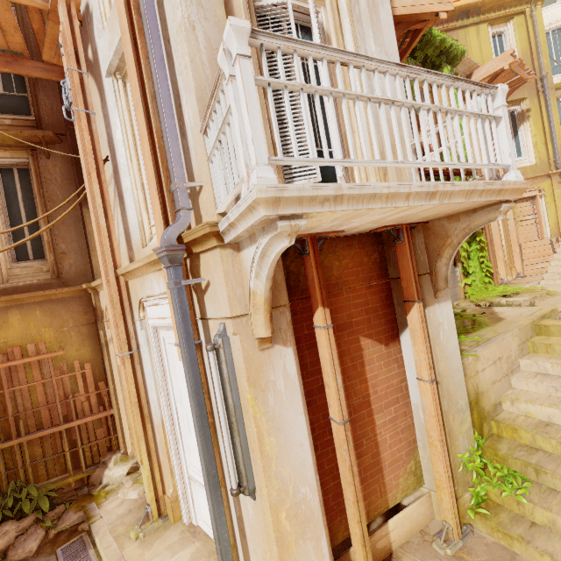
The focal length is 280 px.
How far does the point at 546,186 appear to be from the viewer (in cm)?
1324

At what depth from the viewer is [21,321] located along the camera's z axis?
6.20 metres

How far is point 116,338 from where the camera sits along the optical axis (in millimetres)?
4863

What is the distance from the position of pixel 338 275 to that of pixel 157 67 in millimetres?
3173

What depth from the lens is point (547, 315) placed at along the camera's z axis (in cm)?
642

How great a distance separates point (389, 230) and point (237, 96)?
8.32 ft

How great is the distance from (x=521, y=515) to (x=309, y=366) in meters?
3.56

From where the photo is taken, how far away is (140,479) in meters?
6.14

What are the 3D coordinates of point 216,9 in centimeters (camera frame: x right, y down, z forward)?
(-71, -301, 312)

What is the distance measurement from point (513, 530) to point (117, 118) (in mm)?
8729

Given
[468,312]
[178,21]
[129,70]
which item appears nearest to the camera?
[178,21]

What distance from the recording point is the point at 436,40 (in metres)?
9.20

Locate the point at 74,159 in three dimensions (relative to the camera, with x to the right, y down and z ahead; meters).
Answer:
(-4.99, -2.93, 6.78)

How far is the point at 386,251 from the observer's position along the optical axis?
13.9 feet

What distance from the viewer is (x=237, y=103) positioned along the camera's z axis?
6.56ft

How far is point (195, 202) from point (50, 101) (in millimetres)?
6888

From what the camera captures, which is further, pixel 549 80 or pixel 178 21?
pixel 549 80

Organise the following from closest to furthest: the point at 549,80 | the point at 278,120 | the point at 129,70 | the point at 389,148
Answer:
the point at 389,148, the point at 129,70, the point at 278,120, the point at 549,80

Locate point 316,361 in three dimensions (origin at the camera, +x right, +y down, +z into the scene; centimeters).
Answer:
(46, 104, 361)

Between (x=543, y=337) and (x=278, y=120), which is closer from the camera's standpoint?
(x=278, y=120)

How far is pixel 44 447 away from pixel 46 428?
0.43 metres

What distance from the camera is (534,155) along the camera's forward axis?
1354cm
